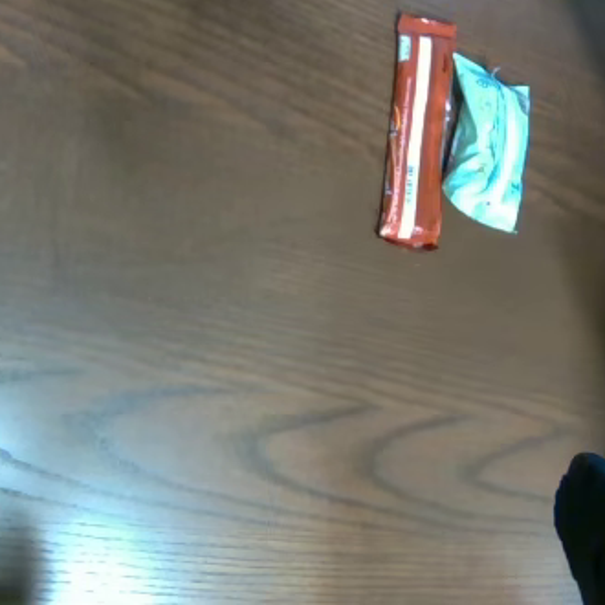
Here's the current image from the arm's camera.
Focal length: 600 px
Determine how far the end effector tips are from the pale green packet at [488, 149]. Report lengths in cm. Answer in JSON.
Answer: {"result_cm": 40.9}
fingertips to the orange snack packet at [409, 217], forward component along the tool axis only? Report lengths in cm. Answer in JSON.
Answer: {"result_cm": 34.7}
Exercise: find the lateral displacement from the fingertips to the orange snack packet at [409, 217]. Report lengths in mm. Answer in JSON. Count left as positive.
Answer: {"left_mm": -104}
